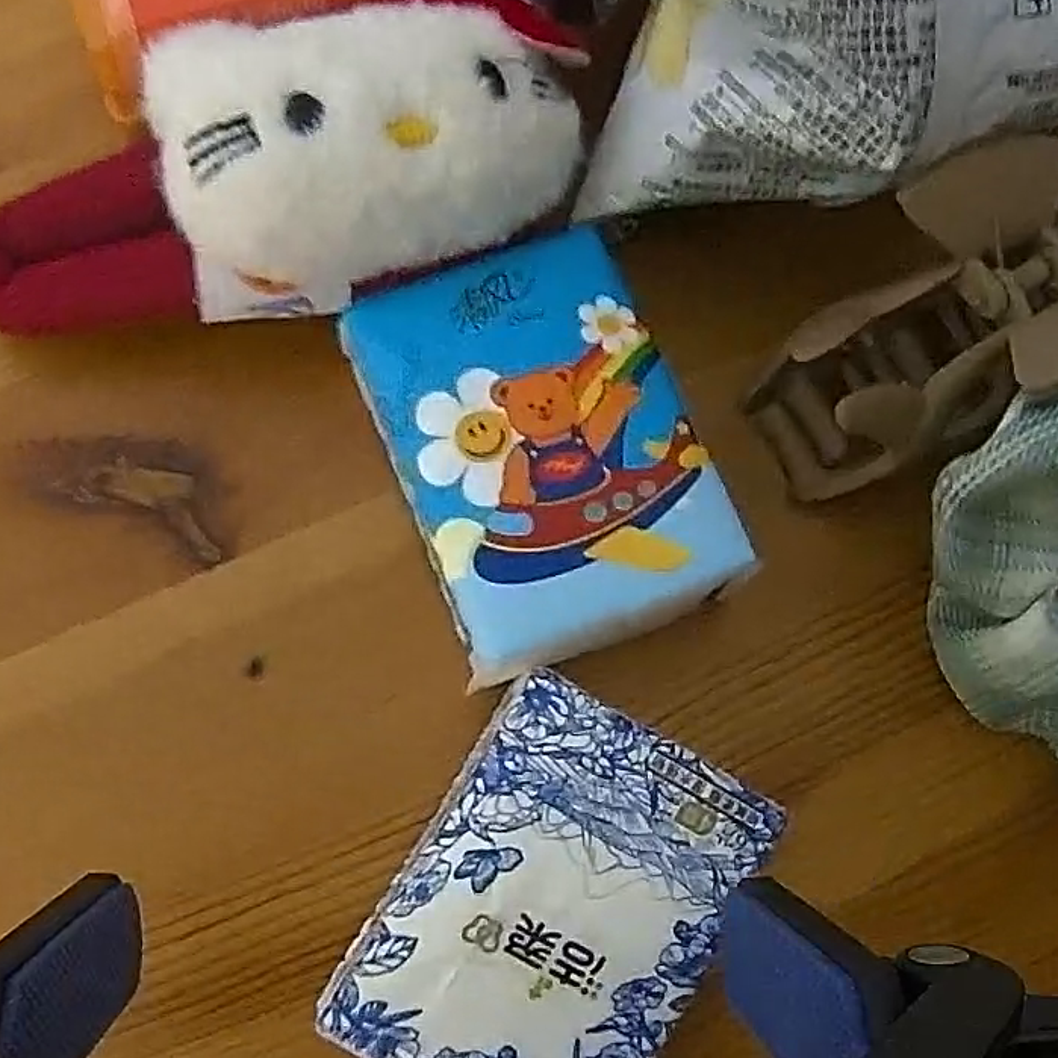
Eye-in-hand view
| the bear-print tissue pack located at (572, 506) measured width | 4.4 cm. |
